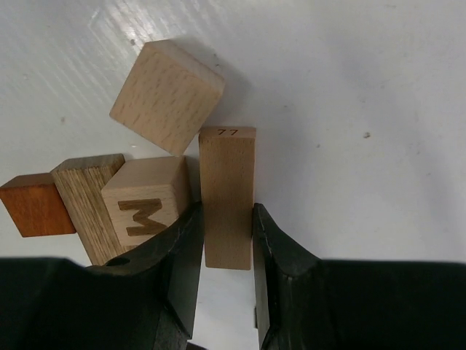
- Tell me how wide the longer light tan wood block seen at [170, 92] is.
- 3.0 centimeters
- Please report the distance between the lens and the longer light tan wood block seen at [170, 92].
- 10.0 centimeters
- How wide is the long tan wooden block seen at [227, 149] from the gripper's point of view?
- 2.4 centimeters
